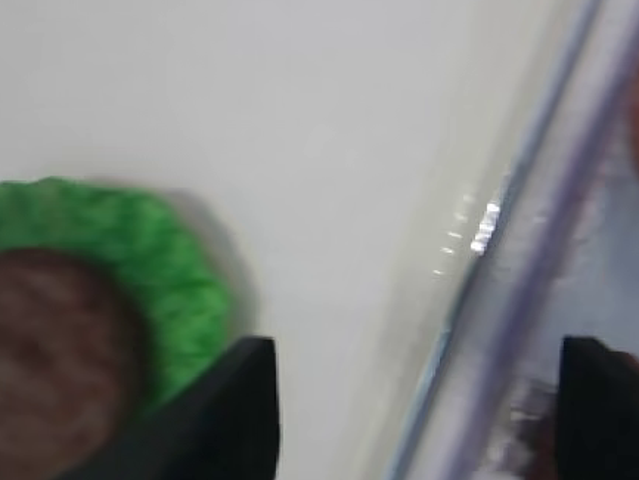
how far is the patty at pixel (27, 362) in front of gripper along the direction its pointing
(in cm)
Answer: 9.9 cm
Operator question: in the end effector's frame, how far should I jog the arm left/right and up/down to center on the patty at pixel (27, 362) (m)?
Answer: 0.126 m left, then 0.056 m down
